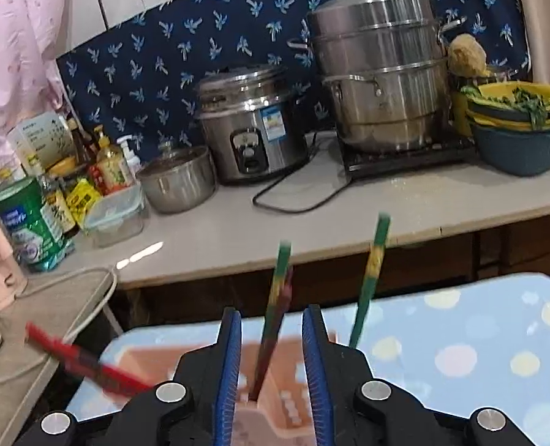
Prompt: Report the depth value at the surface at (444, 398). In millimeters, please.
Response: about 329 millimeters

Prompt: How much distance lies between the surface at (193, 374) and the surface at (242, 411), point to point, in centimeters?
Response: about 16.6 centimeters

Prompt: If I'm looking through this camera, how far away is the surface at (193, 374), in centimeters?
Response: about 8.7 centimeters

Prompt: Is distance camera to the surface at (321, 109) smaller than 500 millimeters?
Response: no

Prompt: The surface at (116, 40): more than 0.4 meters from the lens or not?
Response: yes

